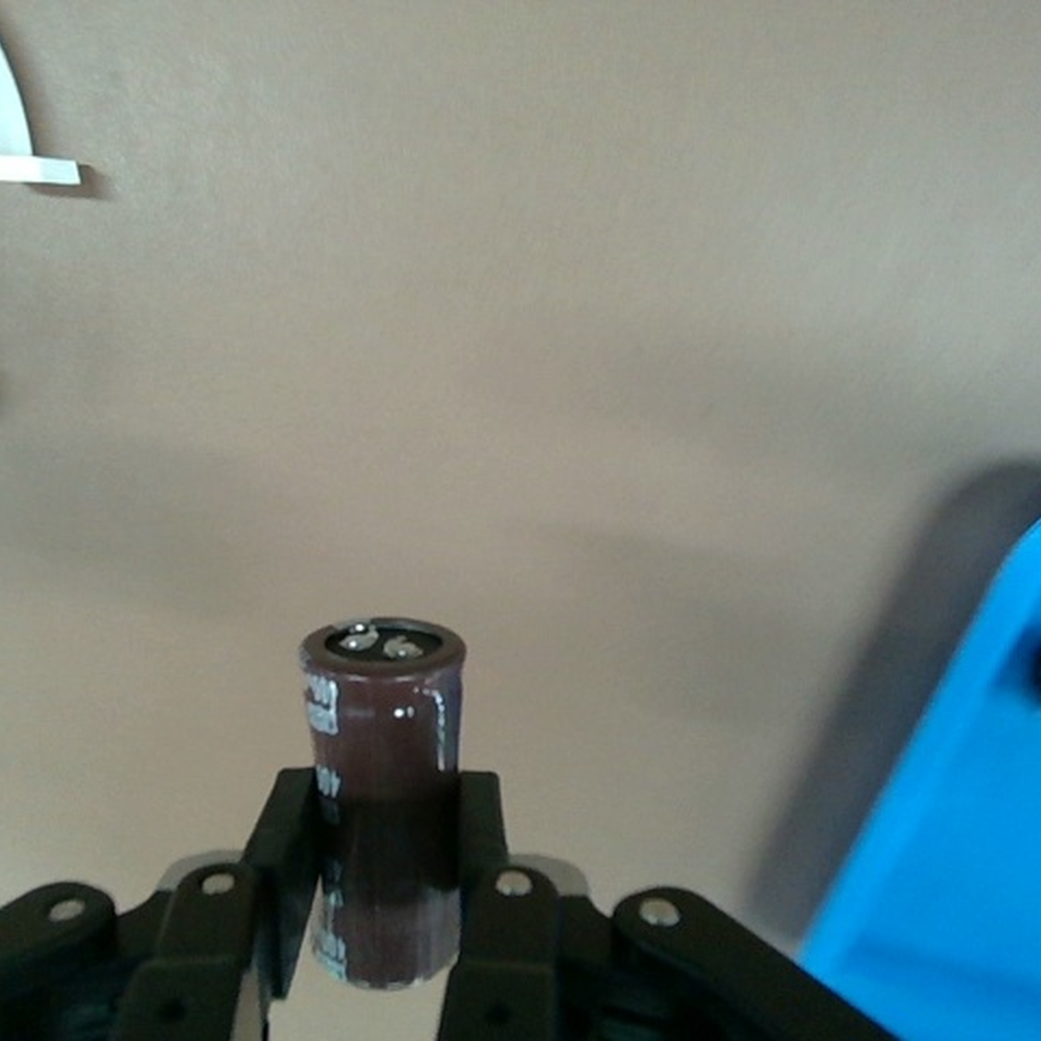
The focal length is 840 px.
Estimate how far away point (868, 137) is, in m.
0.262
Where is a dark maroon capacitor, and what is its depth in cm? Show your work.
Location: (380, 673)
Edges: (383, 619), (383, 987)
Span in the image = 987 − 619 = 368 px
Physical span ≈ 6.6 cm
Distance = focal length × physical span / span in the image = 840 × 6.6 / 368 = 15.1 cm
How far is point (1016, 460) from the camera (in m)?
0.290
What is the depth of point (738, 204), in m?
0.270
